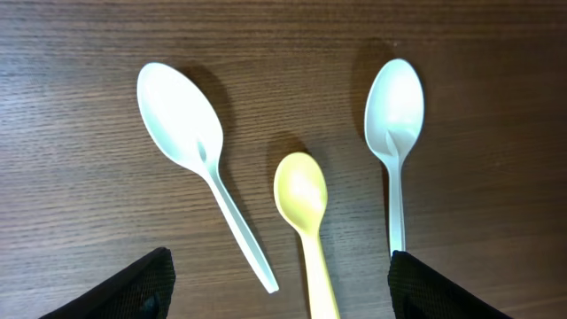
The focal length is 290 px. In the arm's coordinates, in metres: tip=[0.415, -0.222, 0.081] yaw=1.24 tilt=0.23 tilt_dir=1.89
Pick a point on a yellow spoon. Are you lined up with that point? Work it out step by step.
Yellow spoon: at (299, 187)
Where the gripper would land: (254, 173)
Error right in the image ≈ 0.027 m
Error up in the image ≈ -0.008 m
Image right, in the arm's axes = (cos(yaw), sin(yaw)) = (cos(1.24), sin(1.24)) = (0.325, 0.946)
Image up, in the arm's axes = (-sin(yaw), cos(yaw)) = (-0.946, 0.325)
Move = error right * image right + error up * image up = 0.027 * (0.325, 0.946) + (-0.008) * (-0.946, 0.325) = (0.016, 0.023) m
Target = tip + move = (0.415, -0.222) + (0.016, 0.023) = (0.431, -0.199) m
Length of the move = sqrt(0.016^2 + 0.023^2) = 0.028 m
Lined up (within 0.02 m)? 0.028 >= 0.02, so no
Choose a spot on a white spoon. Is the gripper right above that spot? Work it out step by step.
White spoon: at (182, 123)
Where the gripper would land: (254, 173)
Error right in the image ≈ -0.040 m
Error up in the image ≈ 0.034 m
Image right, in the arm's axes = (cos(yaw), sin(yaw)) = (cos(1.24), sin(1.24)) = (0.325, 0.946)
Image up, in the arm's axes = (-sin(yaw), cos(yaw)) = (-0.946, 0.325)
Move = error right * image right + error up * image up = -0.040 * (0.325, 0.946) + 0.034 * (-0.946, 0.325) = (-0.045, -0.027) m
Target = tip + move = (0.415, -0.222) + (-0.045, -0.027) = (0.370, -0.249) m
Length of the move = sqrt((-0.045)^2 + (-0.027)^2) = 0.052 m
Lined up (within 0.02 m)? 0.052 >= 0.02, so no
